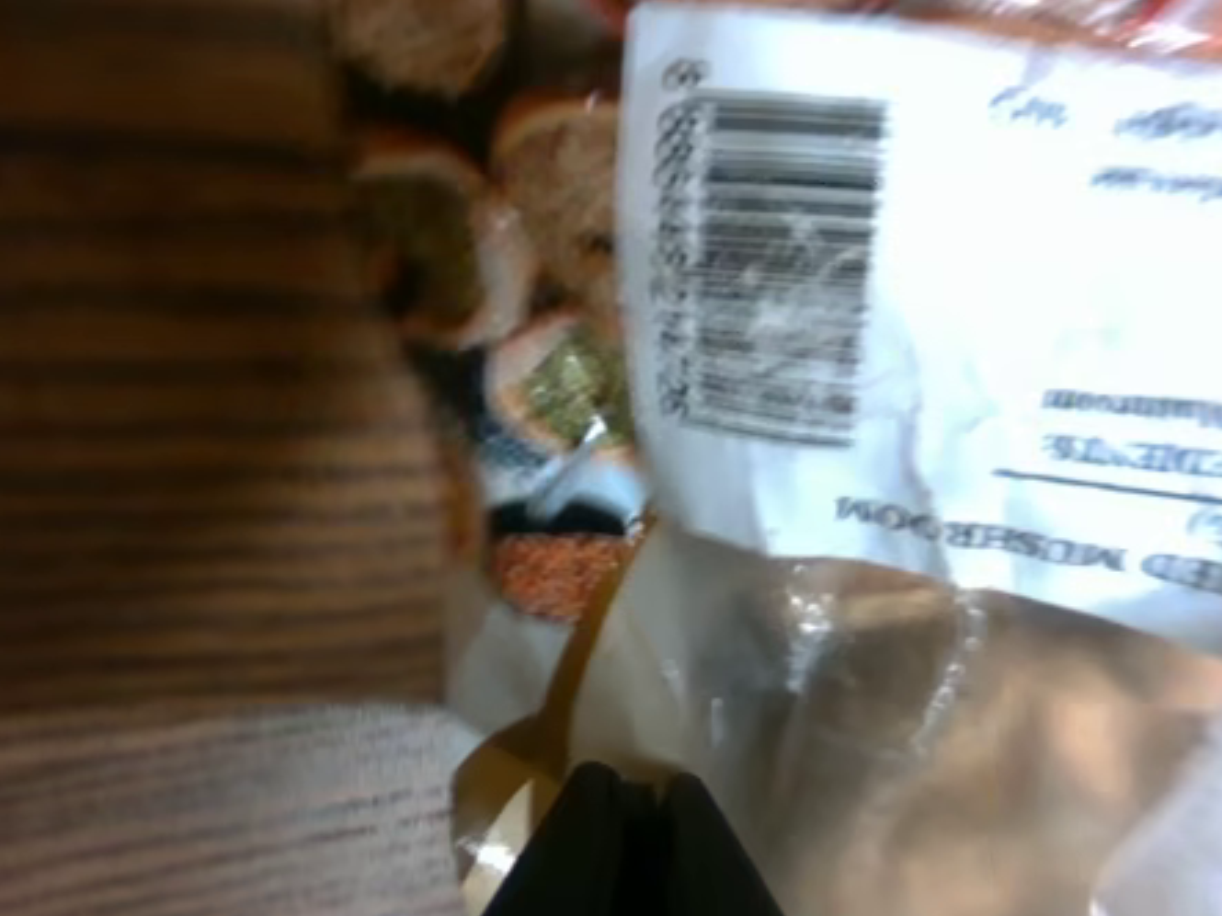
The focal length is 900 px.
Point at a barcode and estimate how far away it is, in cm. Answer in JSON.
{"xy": [773, 158], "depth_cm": 8.5}
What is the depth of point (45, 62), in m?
0.067
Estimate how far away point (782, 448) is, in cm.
9.8
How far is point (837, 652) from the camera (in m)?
0.113
